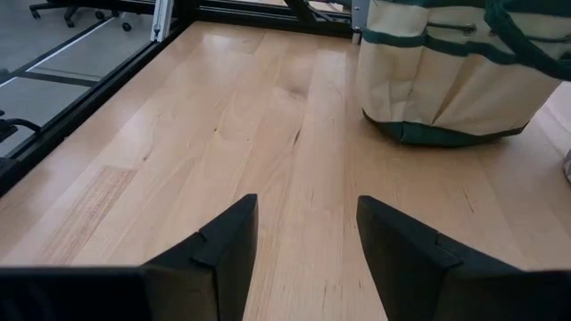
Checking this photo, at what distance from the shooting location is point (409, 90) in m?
0.275

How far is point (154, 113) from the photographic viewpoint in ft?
1.066

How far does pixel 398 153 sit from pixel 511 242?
119 millimetres

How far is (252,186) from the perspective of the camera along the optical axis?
0.842 ft

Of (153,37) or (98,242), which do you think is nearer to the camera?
(98,242)

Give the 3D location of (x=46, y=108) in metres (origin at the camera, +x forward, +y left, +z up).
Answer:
(1.641, 1.360, 0.289)

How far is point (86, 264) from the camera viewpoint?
19.8 cm

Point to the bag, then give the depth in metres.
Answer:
(446, 80), 0.255 metres

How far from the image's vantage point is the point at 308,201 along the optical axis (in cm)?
25.0

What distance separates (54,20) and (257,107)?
318.8 cm

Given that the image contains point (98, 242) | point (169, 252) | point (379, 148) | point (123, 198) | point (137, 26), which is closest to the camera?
point (169, 252)

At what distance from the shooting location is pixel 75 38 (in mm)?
2304

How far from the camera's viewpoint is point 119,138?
293mm

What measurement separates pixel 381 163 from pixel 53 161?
31.1 centimetres

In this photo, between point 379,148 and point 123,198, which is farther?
point 379,148

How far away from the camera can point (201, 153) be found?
283 mm

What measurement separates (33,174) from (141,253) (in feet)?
0.456

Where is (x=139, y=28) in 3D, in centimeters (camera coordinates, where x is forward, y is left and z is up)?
(252.0, 127.0, 113.9)
